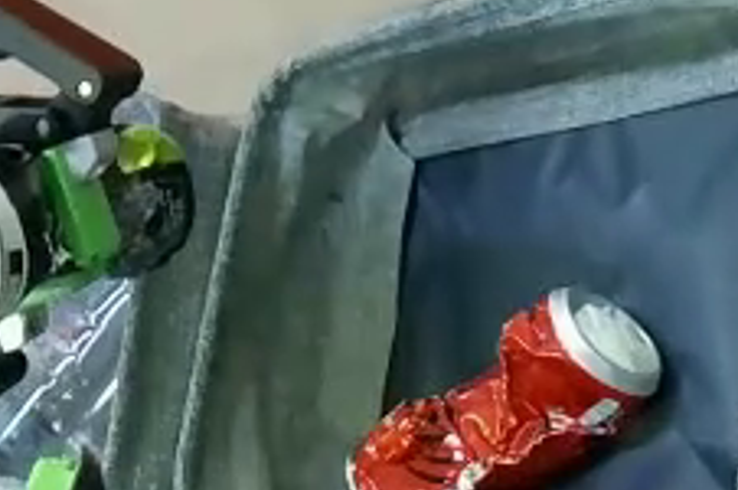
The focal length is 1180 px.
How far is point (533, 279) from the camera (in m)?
0.50
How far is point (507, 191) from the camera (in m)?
0.52
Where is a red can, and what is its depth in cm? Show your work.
Pixel: (579, 364)
Opposite edges: (475, 384), (549, 479)
Size in the image = √((549 − 475)² + (479 − 384)²) = 120 px
Real size ≈ 4.6 cm
Depth = focal length × real size / size in the image = 1180 × 4.6 / 120 = 45.2 cm
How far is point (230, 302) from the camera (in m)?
0.54
